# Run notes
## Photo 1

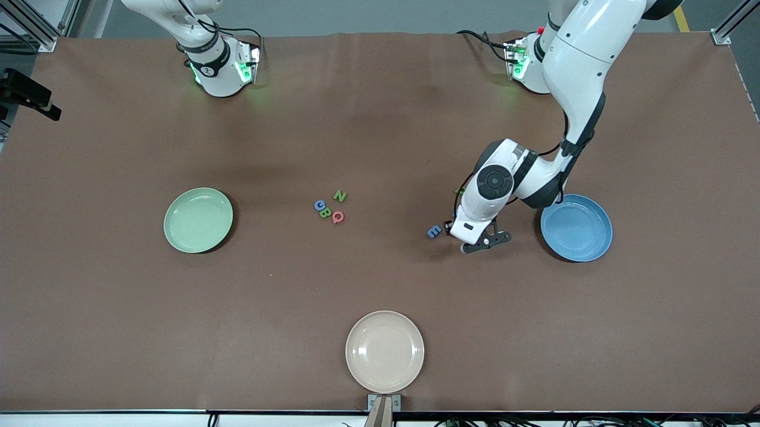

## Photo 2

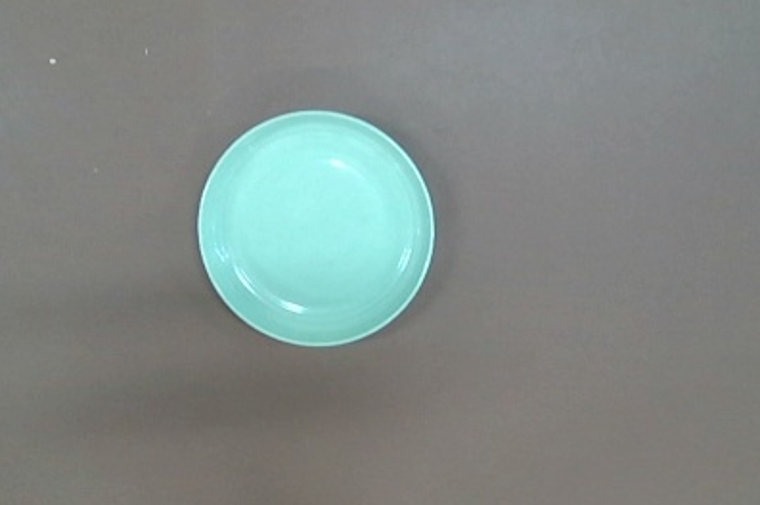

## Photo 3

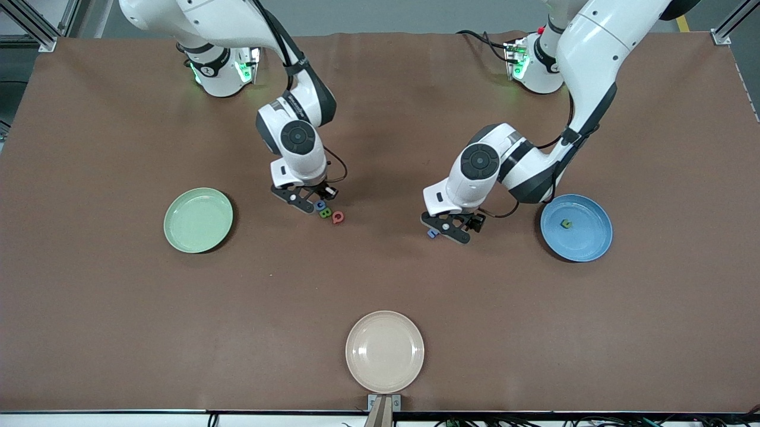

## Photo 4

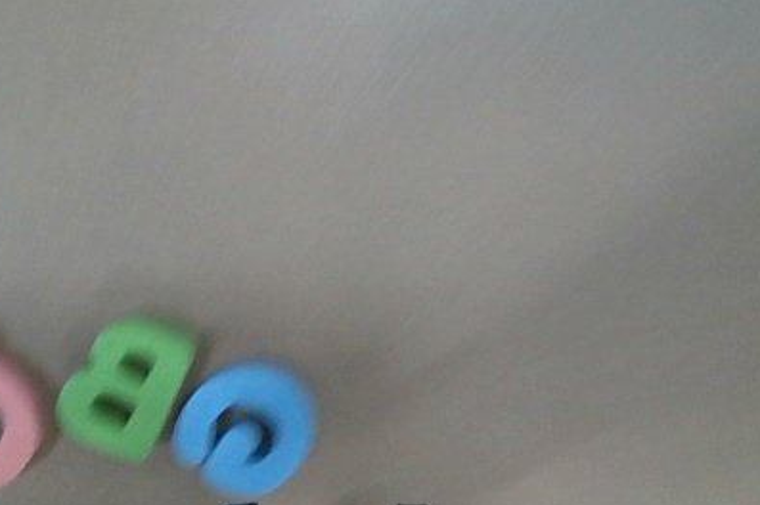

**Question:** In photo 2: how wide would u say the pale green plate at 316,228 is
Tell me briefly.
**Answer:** I'd estimate 19.9 cm.

